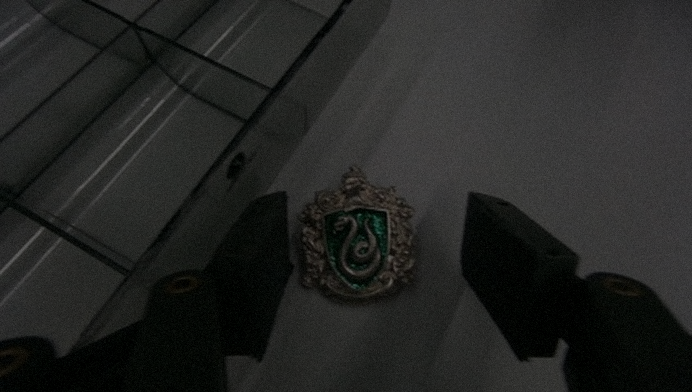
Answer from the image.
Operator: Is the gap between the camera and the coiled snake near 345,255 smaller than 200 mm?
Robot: Yes
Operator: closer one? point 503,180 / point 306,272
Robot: point 306,272
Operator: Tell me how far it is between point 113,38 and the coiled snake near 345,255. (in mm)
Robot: 115
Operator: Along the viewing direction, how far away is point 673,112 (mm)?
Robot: 144
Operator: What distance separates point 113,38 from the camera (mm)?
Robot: 127
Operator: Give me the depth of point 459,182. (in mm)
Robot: 125
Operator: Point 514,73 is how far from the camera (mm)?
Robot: 146
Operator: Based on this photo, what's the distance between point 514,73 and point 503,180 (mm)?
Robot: 52
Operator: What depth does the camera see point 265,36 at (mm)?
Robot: 142
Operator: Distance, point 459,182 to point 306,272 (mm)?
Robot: 62
